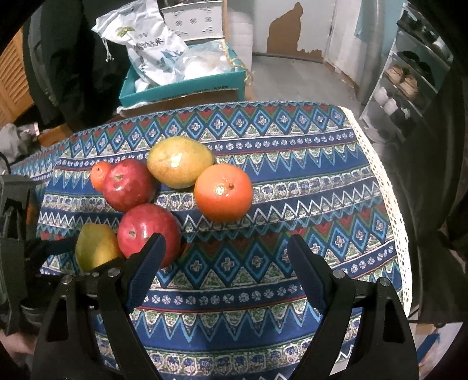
The span of the orange near 223,193 from edge to edge is 64 millimeters.
The Euclidean distance from the red apple near 129,186 to the orange near 223,193 measures 109 millimeters.
